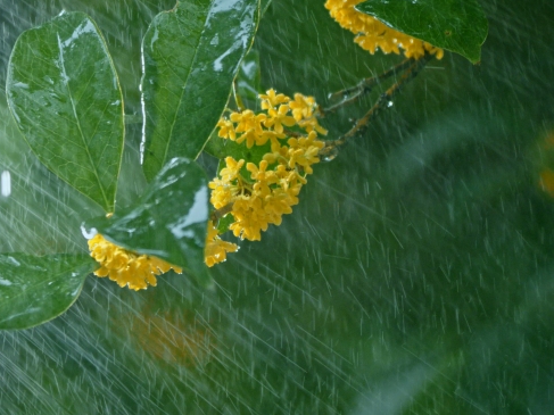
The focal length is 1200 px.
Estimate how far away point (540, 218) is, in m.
0.603
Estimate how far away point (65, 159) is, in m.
0.361
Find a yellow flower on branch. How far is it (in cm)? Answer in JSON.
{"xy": [273, 166], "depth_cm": 40.0}
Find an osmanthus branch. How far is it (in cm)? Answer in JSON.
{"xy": [349, 98], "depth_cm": 47.2}
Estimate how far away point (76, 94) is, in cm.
35.8
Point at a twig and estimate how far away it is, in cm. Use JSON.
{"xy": [374, 109], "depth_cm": 44.7}
